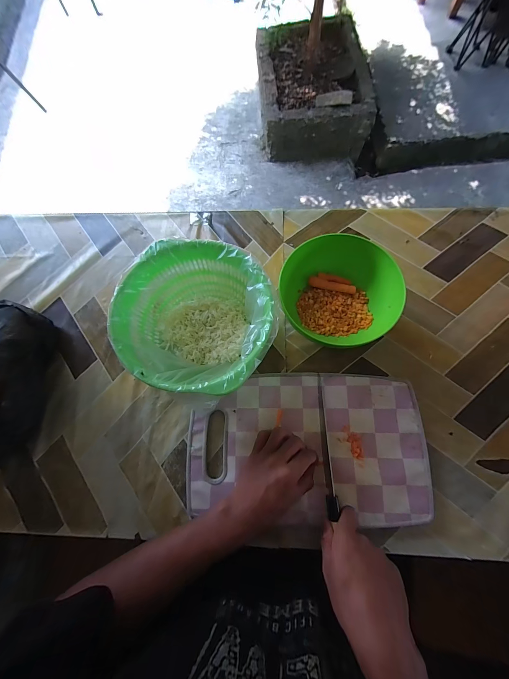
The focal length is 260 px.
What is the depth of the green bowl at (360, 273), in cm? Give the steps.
Edge pixels: (278, 290), (406, 290)
Actual size ≈ 21.6 cm
Size in pixels = 406 − 278 = 128 px
Depth = focal length × actual size ÷ size in pixels = 260 × 21.6 ÷ 128 = 43.9 cm
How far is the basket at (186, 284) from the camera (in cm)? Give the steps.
Edge pixels: (107, 320), (278, 319)
Actual size ≈ 27.0 cm
Size in pixels = √((278 − 107)² + (320 − 319)²) = 171 px
Depth = focal length × actual size ÷ size in pixels = 260 × 27.0 ÷ 171 = 41.1 cm
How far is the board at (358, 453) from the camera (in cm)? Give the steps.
Edge pixels: (186, 450), (428, 452)
Actual size ≈ 37.0 cm
Size in pixels = √((428 − 186)² + (452 − 450)²) = 242 px
Depth = focal length × actual size ÷ size in pixels = 260 × 37.0 ÷ 242 = 39.8 cm
